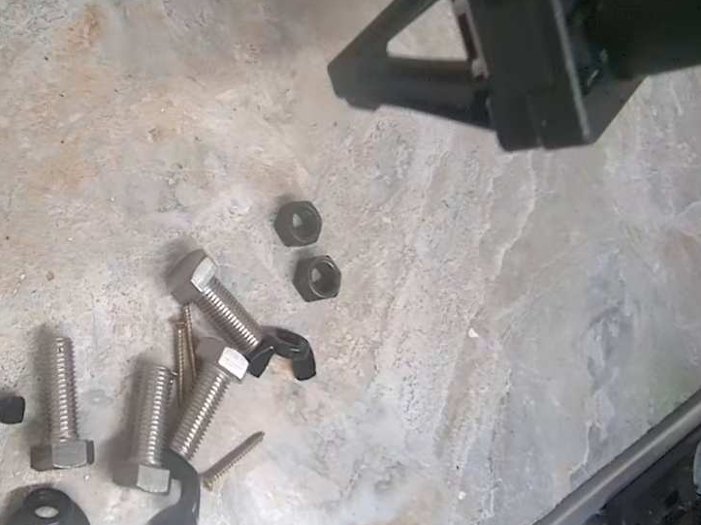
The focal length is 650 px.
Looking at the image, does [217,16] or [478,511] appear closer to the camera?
[217,16]

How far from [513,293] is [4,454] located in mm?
312

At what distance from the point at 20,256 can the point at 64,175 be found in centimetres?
4.1

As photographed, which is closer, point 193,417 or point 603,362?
point 193,417

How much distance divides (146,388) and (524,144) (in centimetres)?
17.1

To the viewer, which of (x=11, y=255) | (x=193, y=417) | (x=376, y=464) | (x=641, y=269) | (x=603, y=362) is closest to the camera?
(x=11, y=255)

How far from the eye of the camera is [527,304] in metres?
0.452

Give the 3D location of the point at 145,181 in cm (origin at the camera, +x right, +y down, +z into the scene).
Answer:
(-9.9, -3.6, 30.2)

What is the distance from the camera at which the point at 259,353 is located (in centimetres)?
31.7

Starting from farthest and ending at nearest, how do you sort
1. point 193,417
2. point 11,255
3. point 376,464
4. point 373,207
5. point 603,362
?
1. point 603,362
2. point 373,207
3. point 376,464
4. point 193,417
5. point 11,255

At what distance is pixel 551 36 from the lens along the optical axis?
0.730 feet

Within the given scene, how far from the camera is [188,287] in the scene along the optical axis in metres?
0.288

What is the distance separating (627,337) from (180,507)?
1.090ft

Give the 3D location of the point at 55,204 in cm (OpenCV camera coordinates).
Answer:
(-13.3, -2.4, 27.2)

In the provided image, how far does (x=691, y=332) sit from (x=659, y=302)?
0.034 meters

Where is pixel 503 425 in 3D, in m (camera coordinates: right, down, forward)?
(0.078, 0.087, 0.422)

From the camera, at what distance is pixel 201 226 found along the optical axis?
31.8 cm

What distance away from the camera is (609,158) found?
0.528 metres

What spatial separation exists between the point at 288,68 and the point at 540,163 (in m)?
0.194

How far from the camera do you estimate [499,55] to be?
0.231 meters

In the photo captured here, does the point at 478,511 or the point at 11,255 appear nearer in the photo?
the point at 11,255

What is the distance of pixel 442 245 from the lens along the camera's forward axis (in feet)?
1.368

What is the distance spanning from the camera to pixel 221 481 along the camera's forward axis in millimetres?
306
